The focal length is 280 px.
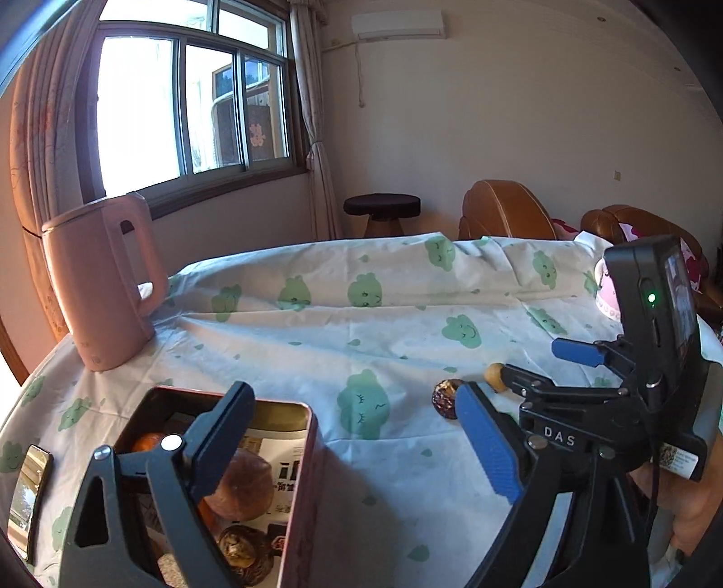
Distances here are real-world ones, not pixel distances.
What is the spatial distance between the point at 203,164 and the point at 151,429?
155.0cm

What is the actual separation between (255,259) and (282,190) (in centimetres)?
168.7

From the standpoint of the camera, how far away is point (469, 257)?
1.182 ft

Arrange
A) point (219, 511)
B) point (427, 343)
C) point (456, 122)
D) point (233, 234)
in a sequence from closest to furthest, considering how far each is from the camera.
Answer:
point (219, 511) → point (427, 343) → point (233, 234) → point (456, 122)

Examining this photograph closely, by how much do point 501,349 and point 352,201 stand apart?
197.8cm

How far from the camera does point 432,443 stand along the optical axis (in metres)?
0.18

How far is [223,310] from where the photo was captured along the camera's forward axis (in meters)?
0.34

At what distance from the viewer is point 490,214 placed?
1267 millimetres

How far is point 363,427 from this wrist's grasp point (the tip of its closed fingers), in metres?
0.09

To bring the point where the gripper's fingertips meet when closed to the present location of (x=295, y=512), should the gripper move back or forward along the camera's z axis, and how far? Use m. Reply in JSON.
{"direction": "back", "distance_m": 0.021}

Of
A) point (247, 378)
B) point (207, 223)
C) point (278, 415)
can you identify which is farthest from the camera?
point (207, 223)

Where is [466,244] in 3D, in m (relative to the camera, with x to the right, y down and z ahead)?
(0.174, -0.101, 0.394)

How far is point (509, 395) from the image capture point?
212 mm

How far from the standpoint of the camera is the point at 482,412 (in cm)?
9.0

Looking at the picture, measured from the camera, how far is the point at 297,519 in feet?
0.36

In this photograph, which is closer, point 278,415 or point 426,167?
point 278,415

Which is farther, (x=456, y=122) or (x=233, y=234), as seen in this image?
(x=456, y=122)

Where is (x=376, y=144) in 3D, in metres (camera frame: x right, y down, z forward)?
(0.199, -1.443, 2.106)

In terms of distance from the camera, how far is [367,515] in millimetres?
140

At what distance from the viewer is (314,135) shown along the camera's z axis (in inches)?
74.93

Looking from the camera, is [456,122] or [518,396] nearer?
[518,396]

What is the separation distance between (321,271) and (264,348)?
0.13 metres

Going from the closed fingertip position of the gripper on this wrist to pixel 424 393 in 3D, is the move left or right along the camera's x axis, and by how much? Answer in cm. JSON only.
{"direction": "right", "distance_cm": 6.1}

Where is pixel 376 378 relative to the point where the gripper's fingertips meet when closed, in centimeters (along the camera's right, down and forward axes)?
(2.0, 2.7, 11.1)

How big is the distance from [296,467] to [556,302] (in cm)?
39.5

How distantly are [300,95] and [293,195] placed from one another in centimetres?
86.5

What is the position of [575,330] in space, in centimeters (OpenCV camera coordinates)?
(28.8, 2.8, 27.3)
